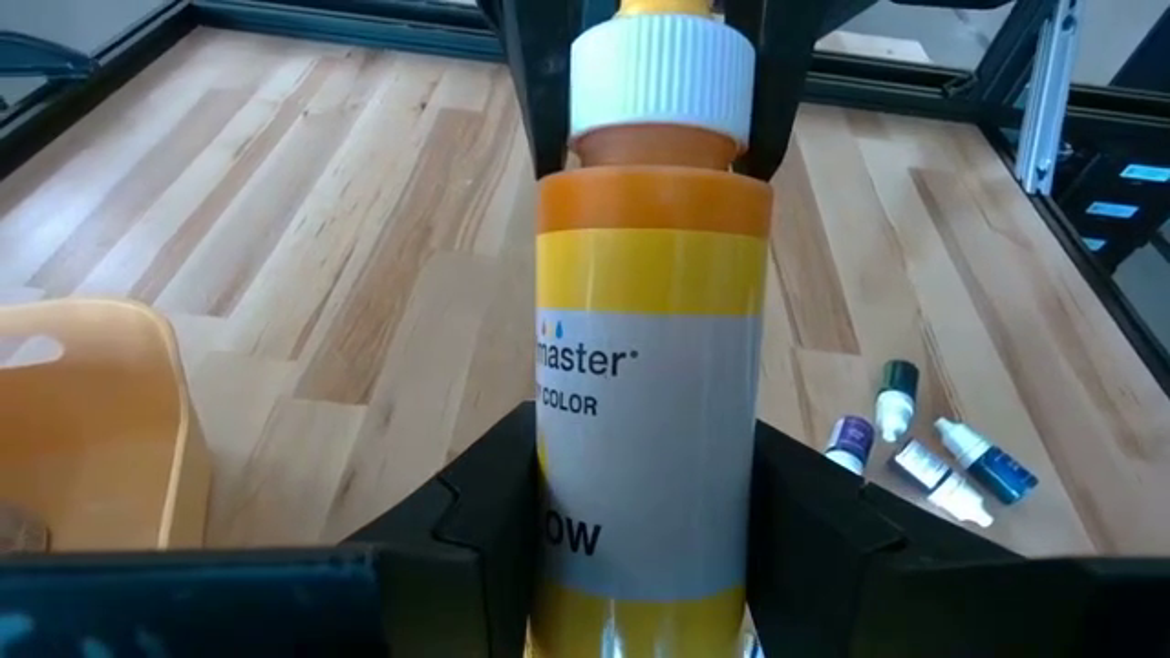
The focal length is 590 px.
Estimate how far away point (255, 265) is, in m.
0.353
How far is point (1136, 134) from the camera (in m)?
0.533
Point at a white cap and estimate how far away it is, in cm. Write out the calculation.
Position in the image: (660, 64)
Edge pixels: (571, 73), (752, 83)
Size in the image = √((752 − 571)² + (83 − 73)²) = 181 px
Real size ≈ 2.5 cm
Distance = focal length × real size ÷ size in the image = 590 × 2.5 ÷ 181 = 8.1 cm
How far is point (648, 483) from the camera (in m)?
0.077
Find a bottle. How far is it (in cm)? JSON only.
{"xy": [997, 472], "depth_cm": 28.2}
